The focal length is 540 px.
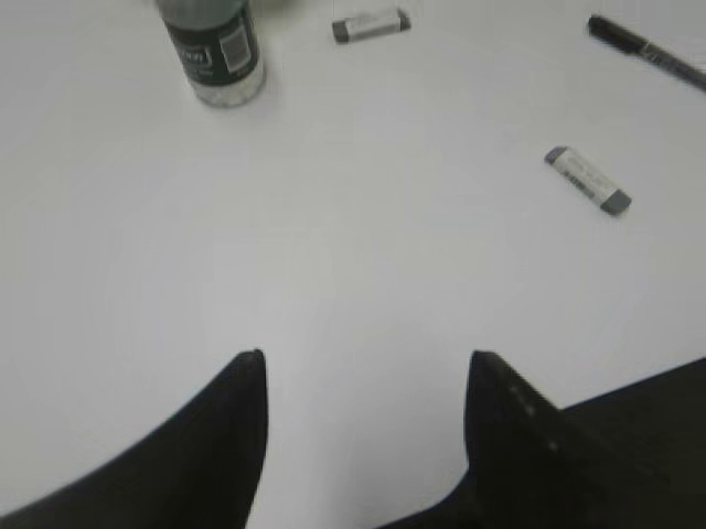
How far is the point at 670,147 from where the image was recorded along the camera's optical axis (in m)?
0.41

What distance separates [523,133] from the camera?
41.3cm

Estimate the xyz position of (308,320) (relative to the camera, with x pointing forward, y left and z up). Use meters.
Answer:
(0.355, 0.030, -0.049)

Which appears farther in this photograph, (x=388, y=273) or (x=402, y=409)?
(x=388, y=273)

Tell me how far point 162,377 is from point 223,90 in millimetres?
209

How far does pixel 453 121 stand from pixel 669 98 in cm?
16.8

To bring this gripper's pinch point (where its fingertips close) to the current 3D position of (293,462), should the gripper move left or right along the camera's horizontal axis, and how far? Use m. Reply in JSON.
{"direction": "left", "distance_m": 0.038}

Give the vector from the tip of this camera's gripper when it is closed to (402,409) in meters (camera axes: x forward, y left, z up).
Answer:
(0.212, -0.027, -0.065)

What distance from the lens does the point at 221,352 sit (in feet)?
1.14

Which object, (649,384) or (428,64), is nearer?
(649,384)

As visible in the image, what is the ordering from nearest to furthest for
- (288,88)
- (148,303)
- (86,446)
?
1. (86,446)
2. (148,303)
3. (288,88)

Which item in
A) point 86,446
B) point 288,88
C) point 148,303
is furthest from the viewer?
point 288,88

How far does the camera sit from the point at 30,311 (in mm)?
360

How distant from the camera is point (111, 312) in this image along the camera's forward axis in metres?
0.36

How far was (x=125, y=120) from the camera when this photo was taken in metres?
0.42

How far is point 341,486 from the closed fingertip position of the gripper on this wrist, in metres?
0.22

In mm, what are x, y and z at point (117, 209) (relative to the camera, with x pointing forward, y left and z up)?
(390, 168, 25)

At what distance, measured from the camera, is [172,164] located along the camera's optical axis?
405 mm

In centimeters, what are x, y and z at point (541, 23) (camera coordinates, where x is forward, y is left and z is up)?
(45.6, -15.6, 18.5)

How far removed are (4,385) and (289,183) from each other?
223 mm

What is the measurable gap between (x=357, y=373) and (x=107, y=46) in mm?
336

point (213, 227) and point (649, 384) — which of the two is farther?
point (213, 227)

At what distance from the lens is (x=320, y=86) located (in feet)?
1.42

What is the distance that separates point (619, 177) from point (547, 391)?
0.553ft

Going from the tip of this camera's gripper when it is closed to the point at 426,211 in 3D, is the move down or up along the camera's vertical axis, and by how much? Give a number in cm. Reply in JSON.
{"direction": "up", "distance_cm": 6.0}

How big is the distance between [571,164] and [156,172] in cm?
30.2

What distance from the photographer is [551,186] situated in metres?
0.39
